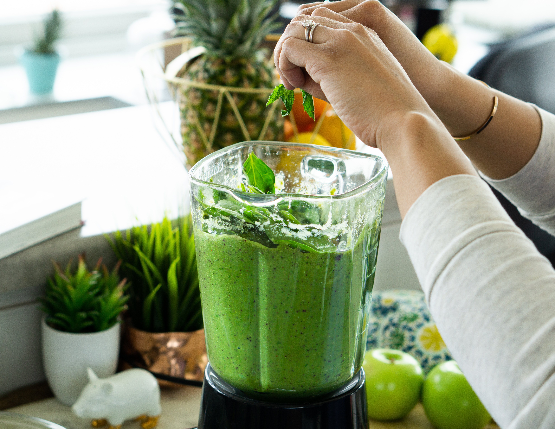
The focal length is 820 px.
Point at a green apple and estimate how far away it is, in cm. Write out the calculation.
Position in the image: (391, 383)
Edge pixels: (390, 349), (392, 419)
Apparent size = √((392 - 390)² + (419 - 349)²) = 70 px
Physical size ≈ 7.7 cm
Distance = focal length · physical size / apparent size = 820 · 7.7 / 70 = 90.2 cm
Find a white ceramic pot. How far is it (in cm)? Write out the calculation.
Position in the image: (77, 358)
Edge pixels: (46, 373), (118, 338)
Apparent size = √((118 - 46)² + (373 - 338)²) = 80 px
Physical size ≈ 8.8 cm
Distance = focal length · physical size / apparent size = 820 · 8.8 / 80 = 90.2 cm
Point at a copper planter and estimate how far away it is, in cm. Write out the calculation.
Position in the image: (167, 353)
Edge pixels: (121, 344), (207, 360)
Apparent size = √((207 - 121)² + (360 - 344)²) = 87 px
Physical size ≈ 9.9 cm
Distance = focal length · physical size / apparent size = 820 · 9.9 / 87 = 93.3 cm
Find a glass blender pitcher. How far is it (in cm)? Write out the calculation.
Position in the image: (287, 268)
Edge pixels: (267, 426), (293, 144)
Apparent size = √((293 - 267)² + (426 - 144)²) = 283 px
Physical size ≈ 23.6 cm
Distance = focal length · physical size / apparent size = 820 · 23.6 / 283 = 68.4 cm
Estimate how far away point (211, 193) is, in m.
0.667
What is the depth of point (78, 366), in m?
0.899
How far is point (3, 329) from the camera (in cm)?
93.6
